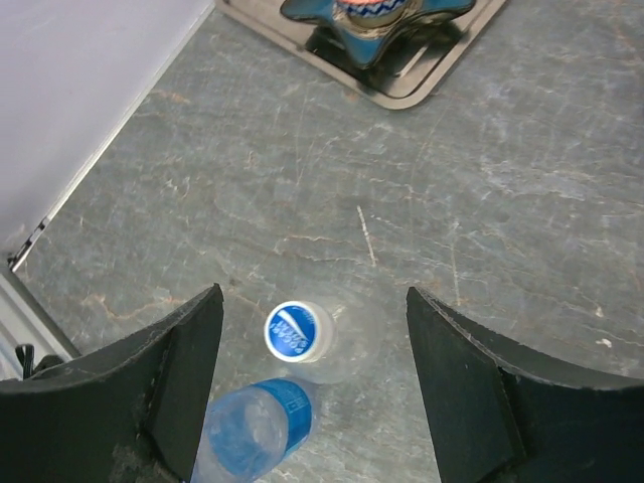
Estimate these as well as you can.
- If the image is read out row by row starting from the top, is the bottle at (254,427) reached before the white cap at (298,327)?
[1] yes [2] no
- [2]
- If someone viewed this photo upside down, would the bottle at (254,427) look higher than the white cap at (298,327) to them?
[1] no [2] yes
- [2]
